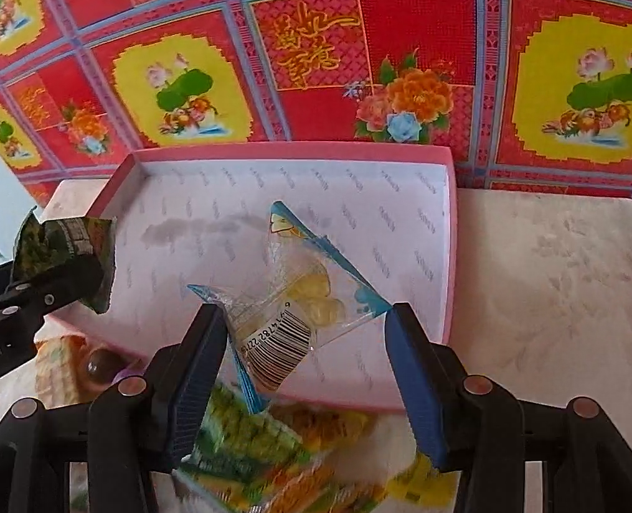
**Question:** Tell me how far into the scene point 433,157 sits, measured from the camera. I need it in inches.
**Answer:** about 9.7 inches

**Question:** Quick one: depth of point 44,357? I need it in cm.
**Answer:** about 21.7 centimeters

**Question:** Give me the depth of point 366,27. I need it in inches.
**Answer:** about 7.3 inches

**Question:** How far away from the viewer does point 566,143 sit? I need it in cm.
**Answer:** about 21.0 centimeters

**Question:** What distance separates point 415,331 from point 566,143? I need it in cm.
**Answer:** about 20.2 centimeters

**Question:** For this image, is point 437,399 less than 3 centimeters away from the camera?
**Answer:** no

